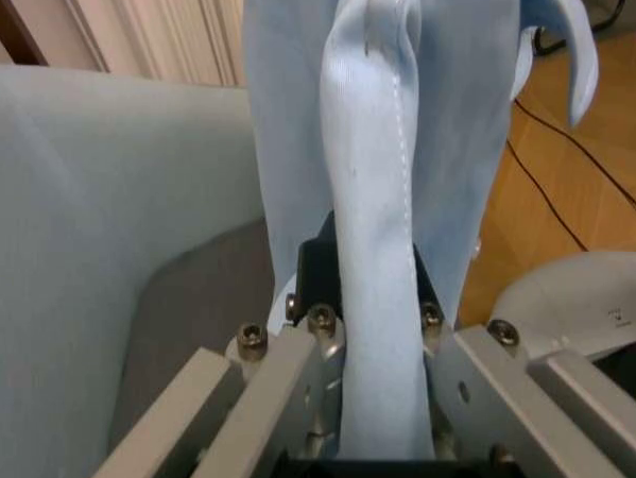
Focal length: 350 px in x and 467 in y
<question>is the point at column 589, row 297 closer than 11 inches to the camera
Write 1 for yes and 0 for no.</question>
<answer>0</answer>
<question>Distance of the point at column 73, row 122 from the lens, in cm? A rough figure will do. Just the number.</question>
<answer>55</answer>
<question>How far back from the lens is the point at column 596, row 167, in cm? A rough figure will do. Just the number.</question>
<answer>113</answer>
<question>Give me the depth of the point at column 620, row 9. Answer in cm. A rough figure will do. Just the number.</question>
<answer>148</answer>
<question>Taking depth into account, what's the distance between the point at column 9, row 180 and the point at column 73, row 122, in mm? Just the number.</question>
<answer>114</answer>
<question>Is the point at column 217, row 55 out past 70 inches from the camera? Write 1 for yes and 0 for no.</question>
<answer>0</answer>
